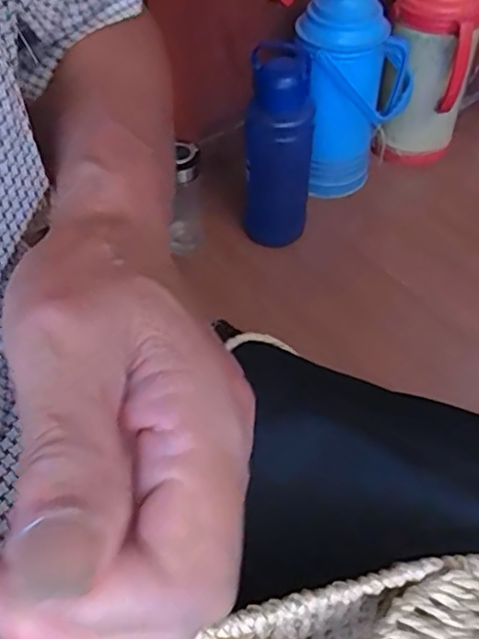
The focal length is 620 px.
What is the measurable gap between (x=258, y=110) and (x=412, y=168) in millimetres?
409

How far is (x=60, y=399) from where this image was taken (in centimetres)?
15.0

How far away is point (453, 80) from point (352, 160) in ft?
0.67

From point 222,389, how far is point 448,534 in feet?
0.57

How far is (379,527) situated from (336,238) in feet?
2.93

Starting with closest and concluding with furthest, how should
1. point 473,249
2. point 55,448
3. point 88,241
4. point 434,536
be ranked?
point 55,448, point 88,241, point 434,536, point 473,249

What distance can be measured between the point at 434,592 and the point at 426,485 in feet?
0.17

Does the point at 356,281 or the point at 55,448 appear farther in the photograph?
the point at 356,281

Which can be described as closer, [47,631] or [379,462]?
[47,631]

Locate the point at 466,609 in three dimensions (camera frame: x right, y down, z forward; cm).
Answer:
(8.8, 11.2, 24.3)

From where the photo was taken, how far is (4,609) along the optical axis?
5.98 inches

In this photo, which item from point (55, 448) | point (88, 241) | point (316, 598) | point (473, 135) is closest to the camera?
point (55, 448)

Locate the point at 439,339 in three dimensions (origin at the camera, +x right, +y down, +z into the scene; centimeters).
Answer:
(31.2, 3.1, 97.0)

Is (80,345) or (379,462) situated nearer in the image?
(80,345)

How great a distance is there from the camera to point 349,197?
114.8 centimetres

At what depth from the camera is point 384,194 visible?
113.9cm

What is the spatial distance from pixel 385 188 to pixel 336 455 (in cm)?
91.9

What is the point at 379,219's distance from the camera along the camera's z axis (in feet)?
3.66

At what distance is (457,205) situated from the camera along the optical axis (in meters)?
1.12

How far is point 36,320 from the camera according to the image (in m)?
0.16

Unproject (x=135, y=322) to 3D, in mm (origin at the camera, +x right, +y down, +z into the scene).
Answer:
(-28, 1, 167)

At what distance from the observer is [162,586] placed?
136mm

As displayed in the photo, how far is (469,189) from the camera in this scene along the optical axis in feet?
3.92
